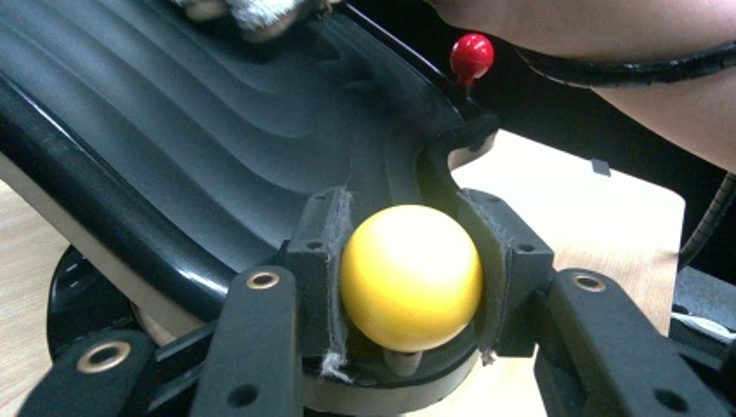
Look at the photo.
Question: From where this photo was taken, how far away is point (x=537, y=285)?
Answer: 8 centimeters

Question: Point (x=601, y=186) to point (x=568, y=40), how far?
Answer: 34 centimeters

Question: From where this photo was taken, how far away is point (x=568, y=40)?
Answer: 17 centimeters

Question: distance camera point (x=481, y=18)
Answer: 18 centimeters

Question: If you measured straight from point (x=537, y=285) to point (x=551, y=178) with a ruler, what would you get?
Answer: 42 centimeters

